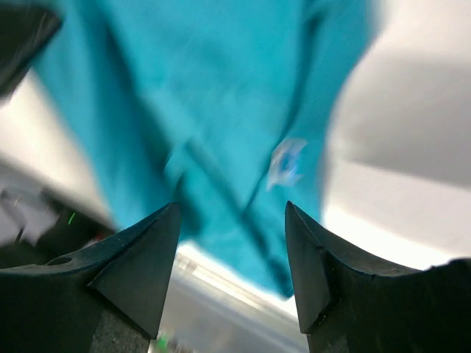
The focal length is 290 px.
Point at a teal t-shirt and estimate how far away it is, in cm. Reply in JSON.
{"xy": [207, 96], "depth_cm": 17.5}
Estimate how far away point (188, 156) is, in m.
0.221
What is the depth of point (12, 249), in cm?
40.2
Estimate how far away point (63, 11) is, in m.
0.172
